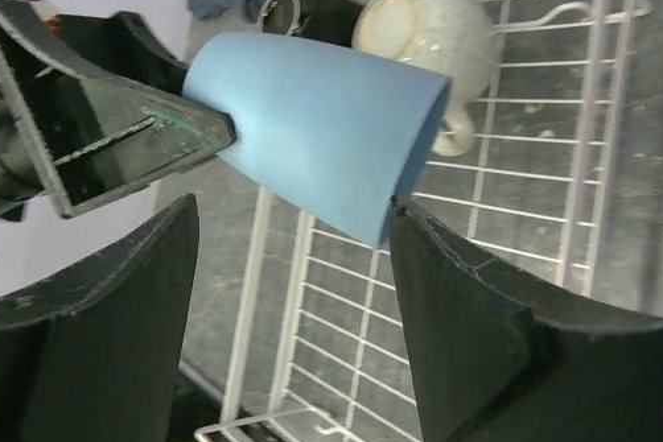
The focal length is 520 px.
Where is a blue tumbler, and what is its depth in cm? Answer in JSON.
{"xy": [338, 123], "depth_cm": 19.0}
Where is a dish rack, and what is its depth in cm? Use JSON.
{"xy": [526, 193], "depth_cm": 39.7}
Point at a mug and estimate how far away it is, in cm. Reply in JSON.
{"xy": [423, 21], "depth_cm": 33.4}
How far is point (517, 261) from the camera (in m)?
0.394
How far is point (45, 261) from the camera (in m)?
0.805
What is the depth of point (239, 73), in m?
0.212
